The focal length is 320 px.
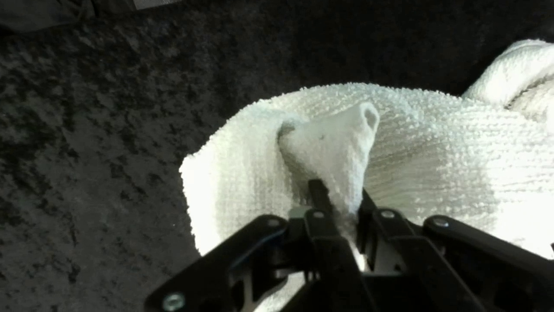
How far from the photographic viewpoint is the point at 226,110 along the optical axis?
202mm

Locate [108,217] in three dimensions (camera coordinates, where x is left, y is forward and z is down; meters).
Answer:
(0.115, 0.215, 0.041)

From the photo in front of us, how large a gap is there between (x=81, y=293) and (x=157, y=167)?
11.0cm

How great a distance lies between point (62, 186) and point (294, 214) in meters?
0.167

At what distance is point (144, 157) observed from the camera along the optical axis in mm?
208

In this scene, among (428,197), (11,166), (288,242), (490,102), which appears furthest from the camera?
(11,166)

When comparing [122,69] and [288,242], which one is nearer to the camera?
[288,242]

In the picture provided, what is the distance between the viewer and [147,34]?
0.193 m

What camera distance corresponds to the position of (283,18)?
191 mm

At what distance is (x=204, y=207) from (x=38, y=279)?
15.5 cm

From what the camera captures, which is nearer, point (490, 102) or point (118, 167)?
point (490, 102)

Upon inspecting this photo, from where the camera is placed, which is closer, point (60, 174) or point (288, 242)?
point (288, 242)

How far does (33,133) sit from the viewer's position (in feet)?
0.669

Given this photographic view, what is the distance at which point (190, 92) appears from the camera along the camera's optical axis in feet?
0.655

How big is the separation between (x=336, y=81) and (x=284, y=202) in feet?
0.294

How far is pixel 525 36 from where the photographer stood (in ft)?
0.631

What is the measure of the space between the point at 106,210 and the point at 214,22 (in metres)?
0.142

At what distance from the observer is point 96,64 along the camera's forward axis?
19.6cm

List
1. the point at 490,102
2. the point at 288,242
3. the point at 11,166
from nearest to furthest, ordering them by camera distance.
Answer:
1. the point at 288,242
2. the point at 490,102
3. the point at 11,166

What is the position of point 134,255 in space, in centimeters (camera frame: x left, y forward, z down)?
(10.0, 22.1, 6.7)

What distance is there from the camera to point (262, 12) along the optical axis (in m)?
0.191

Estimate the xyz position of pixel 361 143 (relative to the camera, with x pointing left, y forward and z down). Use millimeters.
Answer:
(-38, 146, -7)

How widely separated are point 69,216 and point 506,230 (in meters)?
0.261
